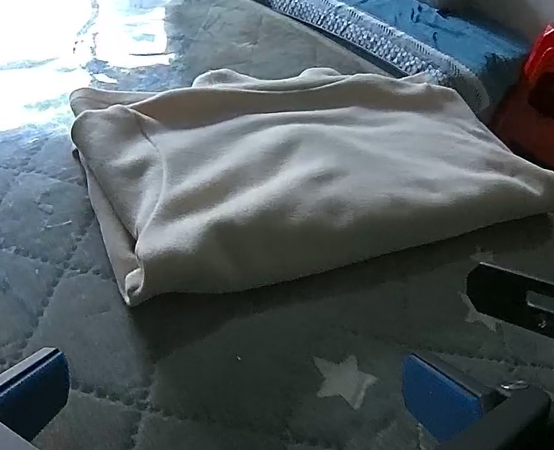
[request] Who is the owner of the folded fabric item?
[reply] The owner of the folded fabric item cannot be determined from the photo.
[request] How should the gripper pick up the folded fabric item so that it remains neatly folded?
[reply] It should grip all the layers together along a folded edge and lift slowly while keeping the fabric supported.
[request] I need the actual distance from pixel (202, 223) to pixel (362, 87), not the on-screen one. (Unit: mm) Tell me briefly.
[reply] The distance from pixel (202, 223) to pixel (362, 87) is 197 millimetres.
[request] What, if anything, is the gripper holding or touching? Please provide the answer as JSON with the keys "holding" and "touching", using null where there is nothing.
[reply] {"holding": null, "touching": null}
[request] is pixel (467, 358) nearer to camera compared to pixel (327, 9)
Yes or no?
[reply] yes
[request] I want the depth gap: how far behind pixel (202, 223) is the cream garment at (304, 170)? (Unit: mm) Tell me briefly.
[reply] The depth of the cream garment at (304, 170) exceeds that of pixel (202, 223) by 50 millimetres.
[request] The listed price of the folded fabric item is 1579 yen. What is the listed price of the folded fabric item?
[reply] The listed price of the folded fabric item is 1579 yen.
